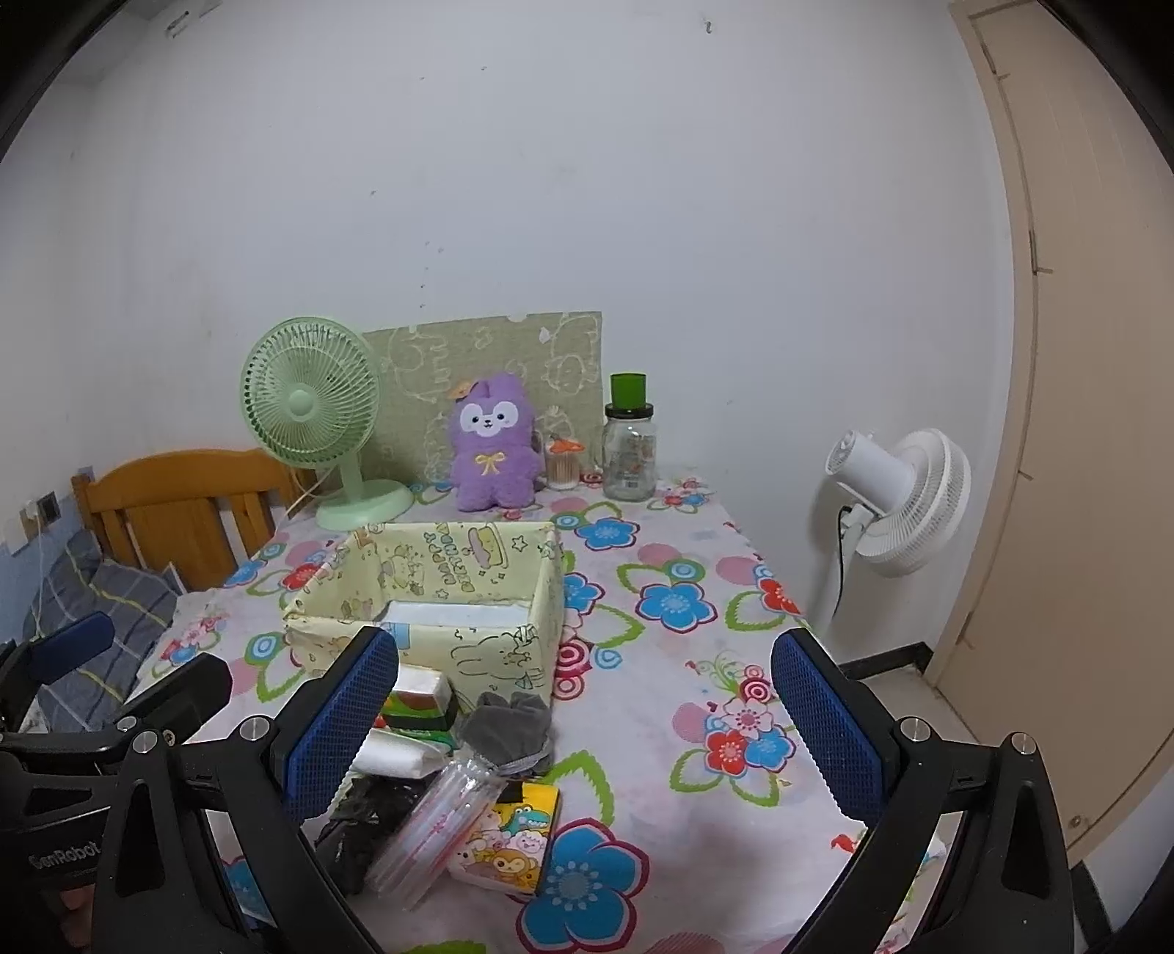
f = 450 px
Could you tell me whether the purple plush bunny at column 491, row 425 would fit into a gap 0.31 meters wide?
yep

